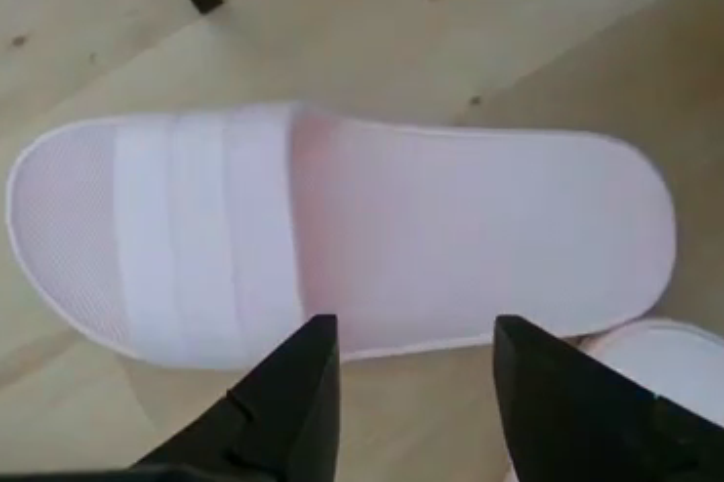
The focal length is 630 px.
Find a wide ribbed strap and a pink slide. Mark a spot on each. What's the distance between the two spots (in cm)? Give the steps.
Wide ribbed strap: at (201, 188), depth ≈ 20.6 cm
Pink slide: at (219, 223), depth ≈ 20.4 cm
Gap in the image plane ≈ 1.3 cm
Depth gap = 20.6 - 20.4 = 0.2 cm
Straight-line distance = √(gap in the image plane² + depth gap²) = √(1.3² + 0.2²) = 1.3 cm
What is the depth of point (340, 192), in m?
0.267
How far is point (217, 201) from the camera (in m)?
0.204
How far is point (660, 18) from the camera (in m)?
0.266
